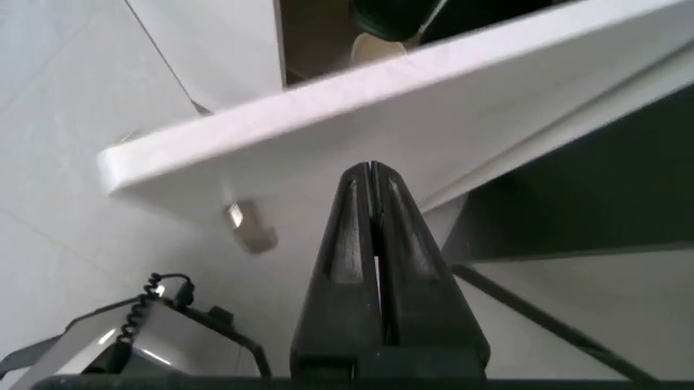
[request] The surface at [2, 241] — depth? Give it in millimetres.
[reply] approximately 894mm
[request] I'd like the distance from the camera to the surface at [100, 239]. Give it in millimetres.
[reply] approximately 908mm
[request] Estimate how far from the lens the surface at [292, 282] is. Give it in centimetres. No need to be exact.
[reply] approximately 91cm
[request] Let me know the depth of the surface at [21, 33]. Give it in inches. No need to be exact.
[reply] approximately 42in
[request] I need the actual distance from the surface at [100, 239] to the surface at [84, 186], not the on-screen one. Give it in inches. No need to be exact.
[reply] approximately 6in
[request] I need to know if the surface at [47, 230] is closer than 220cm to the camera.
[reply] yes
